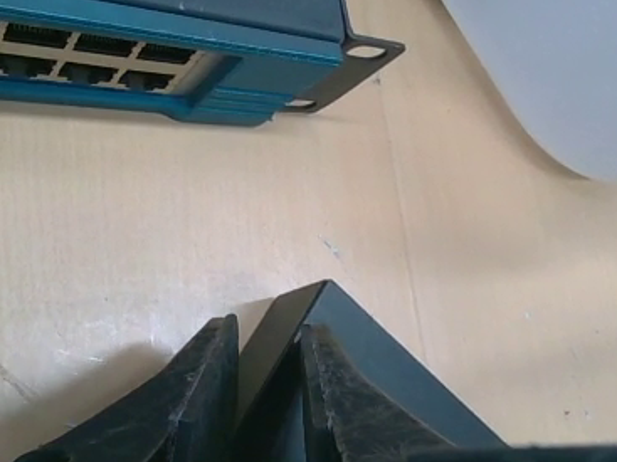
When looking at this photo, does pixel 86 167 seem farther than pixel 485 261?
No

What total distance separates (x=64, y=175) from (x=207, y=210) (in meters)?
0.038

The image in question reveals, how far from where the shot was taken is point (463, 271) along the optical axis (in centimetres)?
22.5

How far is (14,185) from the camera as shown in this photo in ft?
0.487

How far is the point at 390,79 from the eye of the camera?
0.229 meters

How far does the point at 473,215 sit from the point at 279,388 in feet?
0.398

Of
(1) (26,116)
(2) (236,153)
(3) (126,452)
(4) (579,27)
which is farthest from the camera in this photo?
(4) (579,27)

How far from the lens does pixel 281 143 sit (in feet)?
0.641

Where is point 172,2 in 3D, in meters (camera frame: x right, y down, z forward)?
(-0.027, -0.046, 0.134)

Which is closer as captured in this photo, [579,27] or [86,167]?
[86,167]

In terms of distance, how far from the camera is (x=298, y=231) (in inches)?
7.49

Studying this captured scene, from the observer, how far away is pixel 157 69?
154mm

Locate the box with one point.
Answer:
(402, 393)

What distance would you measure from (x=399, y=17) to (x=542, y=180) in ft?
0.283

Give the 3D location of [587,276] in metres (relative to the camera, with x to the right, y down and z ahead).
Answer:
(0.113, 0.019, 0.266)

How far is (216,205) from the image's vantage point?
6.97 inches

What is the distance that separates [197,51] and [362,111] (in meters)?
0.081

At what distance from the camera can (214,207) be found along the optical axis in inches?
6.95
